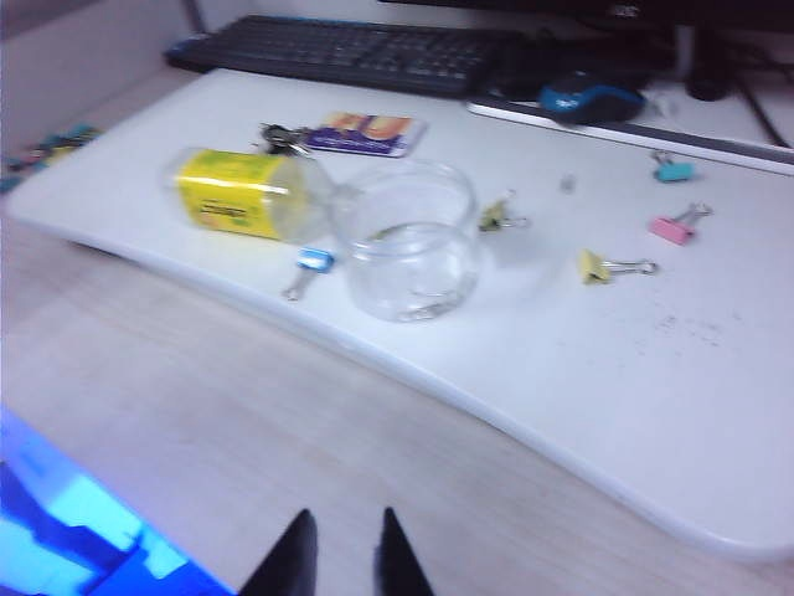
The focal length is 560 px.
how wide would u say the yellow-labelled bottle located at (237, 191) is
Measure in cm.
About 6.8 centimetres.
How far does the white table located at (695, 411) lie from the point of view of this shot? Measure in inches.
About 12.0 inches.
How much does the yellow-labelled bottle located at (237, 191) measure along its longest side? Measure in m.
About 0.125 metres.
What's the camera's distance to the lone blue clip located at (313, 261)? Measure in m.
About 0.432 metres.
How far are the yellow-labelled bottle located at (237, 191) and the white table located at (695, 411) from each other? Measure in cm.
About 34.5 centimetres.
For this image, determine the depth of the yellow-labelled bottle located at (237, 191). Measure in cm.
About 43.7 centimetres.
